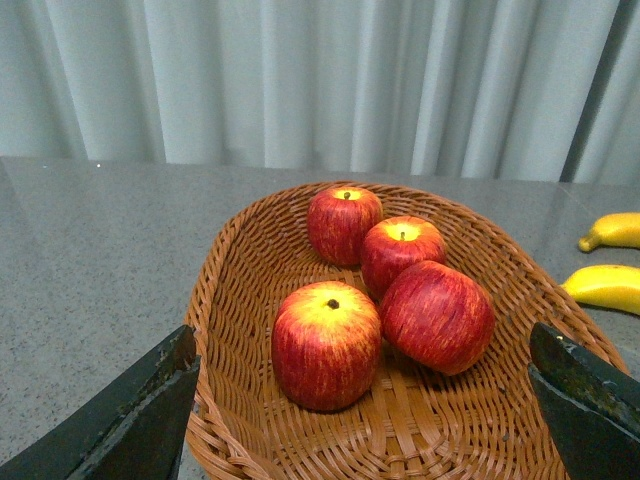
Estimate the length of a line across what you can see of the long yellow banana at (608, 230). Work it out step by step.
Real size: about 3.5 cm
Edges: (607, 215), (610, 245)
Apparent size = sqrt((610 - 607)^2 + (245 - 215)^2) = 30 px
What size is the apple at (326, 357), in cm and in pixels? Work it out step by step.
Real size: about 7.6 cm
Edges: (326, 281), (326, 410)
Apparent size = 410 - 281 = 129 px
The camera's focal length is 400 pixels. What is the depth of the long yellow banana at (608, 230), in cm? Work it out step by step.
Distance from the camera = focal length * real size / apparent size = 400 * 3.5 / 30 = 46.7 cm
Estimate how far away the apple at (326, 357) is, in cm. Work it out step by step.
Distance from the camera = focal length * real size / apparent size = 400 * 7.6 / 129 = 23.6 cm
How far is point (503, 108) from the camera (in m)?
0.604
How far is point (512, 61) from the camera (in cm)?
56.9
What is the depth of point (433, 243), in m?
0.301
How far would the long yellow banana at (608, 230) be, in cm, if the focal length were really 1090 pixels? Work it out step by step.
Distance from the camera = focal length * real size / apparent size = 1090 * 3.5 / 30 = 127.2 cm
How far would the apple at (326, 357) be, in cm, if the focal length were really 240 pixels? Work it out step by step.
Distance from the camera = focal length * real size / apparent size = 240 * 7.6 / 129 = 14.1 cm
